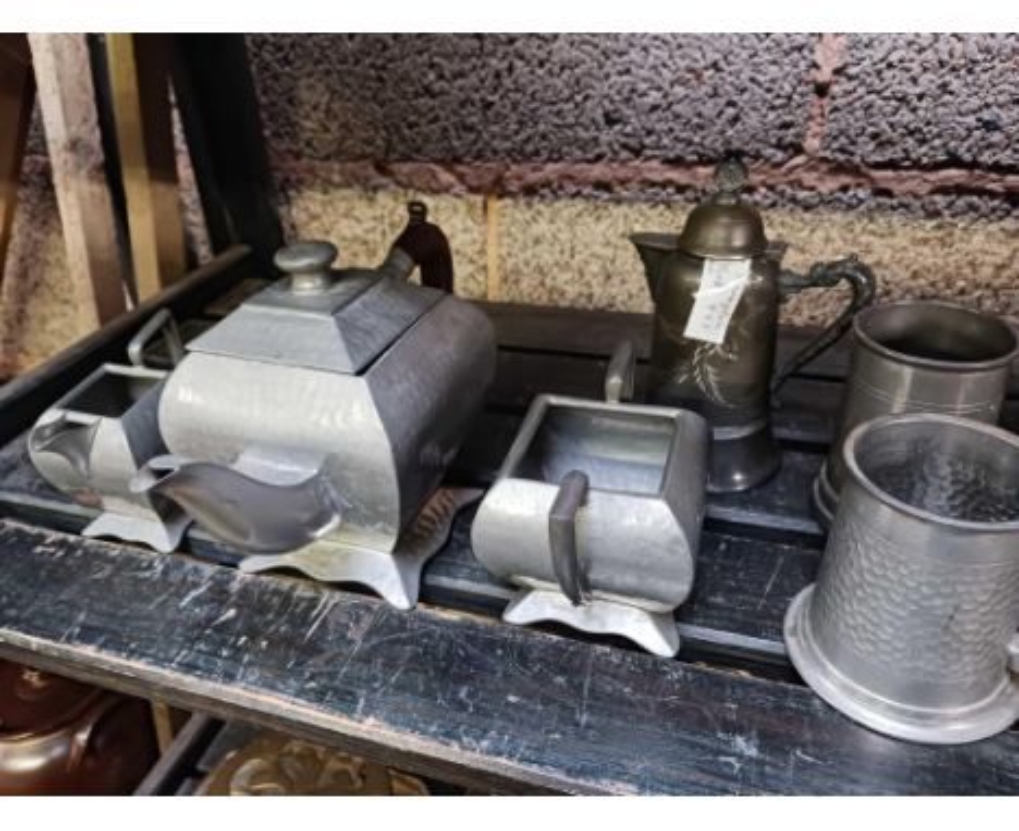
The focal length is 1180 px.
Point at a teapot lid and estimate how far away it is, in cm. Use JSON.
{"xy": [321, 314], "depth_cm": 60.4}
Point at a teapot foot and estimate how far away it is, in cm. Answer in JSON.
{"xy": [377, 562], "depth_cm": 62.5}
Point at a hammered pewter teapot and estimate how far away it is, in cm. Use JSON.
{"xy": [325, 412], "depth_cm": 58.3}
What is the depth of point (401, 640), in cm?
60.0
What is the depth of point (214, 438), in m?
0.61
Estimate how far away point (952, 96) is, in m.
0.78
